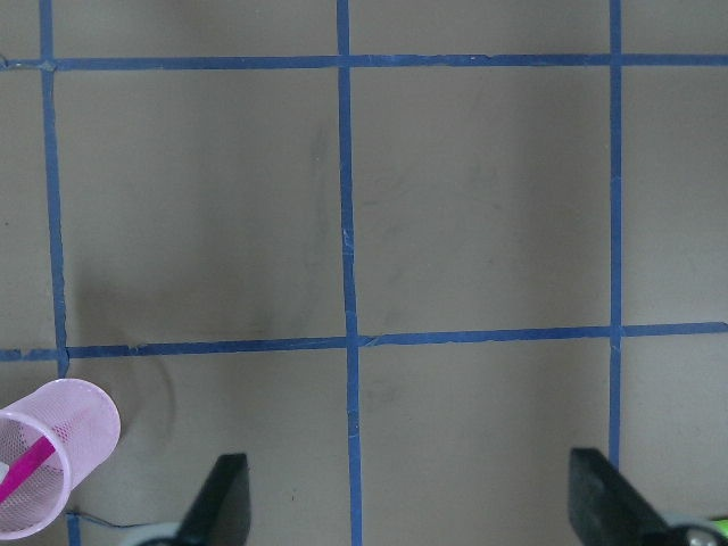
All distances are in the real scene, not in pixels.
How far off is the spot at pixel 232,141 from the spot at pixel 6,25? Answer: about 0.199 metres
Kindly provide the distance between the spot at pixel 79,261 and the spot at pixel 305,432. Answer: about 0.241 metres
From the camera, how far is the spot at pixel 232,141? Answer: about 0.439 metres
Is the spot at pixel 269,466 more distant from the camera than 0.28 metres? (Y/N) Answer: Y
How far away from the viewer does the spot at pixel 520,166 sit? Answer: about 0.456 metres
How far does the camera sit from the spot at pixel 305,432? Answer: about 0.466 metres
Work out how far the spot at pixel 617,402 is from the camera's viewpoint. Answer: about 0.481 metres
